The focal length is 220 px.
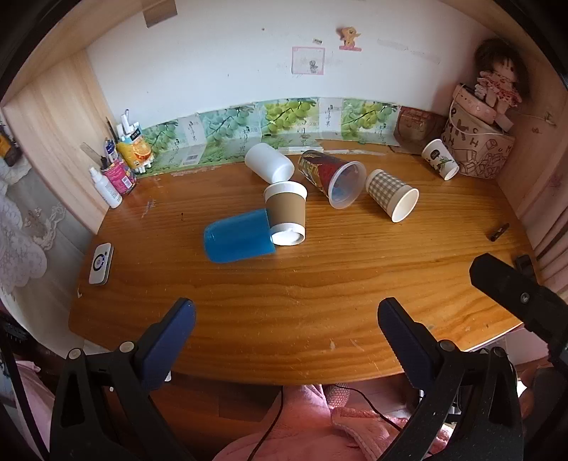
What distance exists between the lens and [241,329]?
0.286 meters

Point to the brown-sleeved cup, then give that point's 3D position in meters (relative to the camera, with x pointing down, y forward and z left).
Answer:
(285, 212), at (-0.036, 0.317, -0.002)

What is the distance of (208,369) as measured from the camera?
25.4cm

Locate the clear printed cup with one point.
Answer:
(334,177)

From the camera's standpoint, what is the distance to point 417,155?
1.529 feet

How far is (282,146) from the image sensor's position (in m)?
0.497

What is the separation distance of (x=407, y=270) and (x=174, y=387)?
1153mm

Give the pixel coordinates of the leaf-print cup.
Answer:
(440, 159)

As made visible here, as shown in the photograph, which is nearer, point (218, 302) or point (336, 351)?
point (336, 351)

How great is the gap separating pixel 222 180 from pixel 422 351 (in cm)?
46.5

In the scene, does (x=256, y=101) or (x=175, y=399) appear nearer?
(x=256, y=101)

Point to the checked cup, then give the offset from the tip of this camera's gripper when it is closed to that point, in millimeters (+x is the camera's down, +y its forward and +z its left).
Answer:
(390, 195), offset (-105, 198, -176)

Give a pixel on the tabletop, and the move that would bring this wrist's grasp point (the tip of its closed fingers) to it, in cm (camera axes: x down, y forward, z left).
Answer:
(284, 283), offset (3.4, 18.8, 0.0)

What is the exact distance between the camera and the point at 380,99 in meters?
0.428

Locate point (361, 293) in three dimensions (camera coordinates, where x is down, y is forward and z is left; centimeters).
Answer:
(8.2, 30.0, -11.3)

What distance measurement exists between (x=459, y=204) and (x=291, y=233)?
39.8cm

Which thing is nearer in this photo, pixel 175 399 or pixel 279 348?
pixel 279 348

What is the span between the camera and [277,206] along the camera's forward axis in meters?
0.323

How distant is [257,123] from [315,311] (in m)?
0.464

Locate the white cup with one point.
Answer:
(268, 162)

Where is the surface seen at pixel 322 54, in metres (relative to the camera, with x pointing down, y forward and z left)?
(-0.399, 0.347, -0.083)

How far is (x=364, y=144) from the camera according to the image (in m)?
0.495

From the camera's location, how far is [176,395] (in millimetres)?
786
